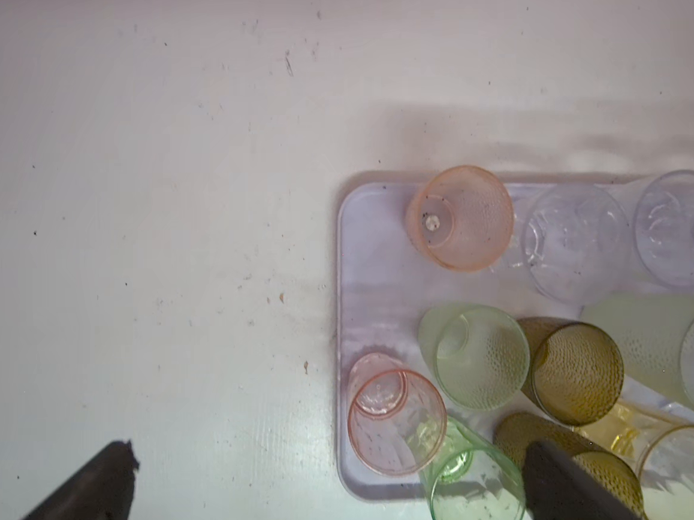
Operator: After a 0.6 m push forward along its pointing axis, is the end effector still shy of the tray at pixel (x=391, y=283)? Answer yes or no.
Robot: No.
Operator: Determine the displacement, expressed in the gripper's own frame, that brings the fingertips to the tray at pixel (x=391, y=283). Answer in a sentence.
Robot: Measured from the fingertips in the gripper frame, the tray at pixel (x=391, y=283) lies 0.063 m right, 0.112 m down and 0.252 m forward.
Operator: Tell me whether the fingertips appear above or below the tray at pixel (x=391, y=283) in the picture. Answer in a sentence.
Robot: In the picture, the fingertips are below the tray at pixel (x=391, y=283).
